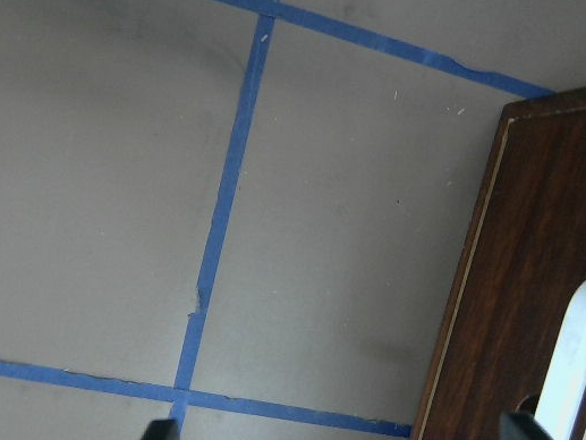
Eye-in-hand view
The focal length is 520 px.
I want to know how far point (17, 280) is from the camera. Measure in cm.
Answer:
About 30.5 centimeters
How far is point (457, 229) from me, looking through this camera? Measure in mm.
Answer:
About 346 millimeters
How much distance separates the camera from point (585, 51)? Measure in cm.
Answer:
About 34.7 centimeters
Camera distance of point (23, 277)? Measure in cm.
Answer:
About 30.6 centimeters
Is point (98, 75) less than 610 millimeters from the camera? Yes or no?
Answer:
Yes
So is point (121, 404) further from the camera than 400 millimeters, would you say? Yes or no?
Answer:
No
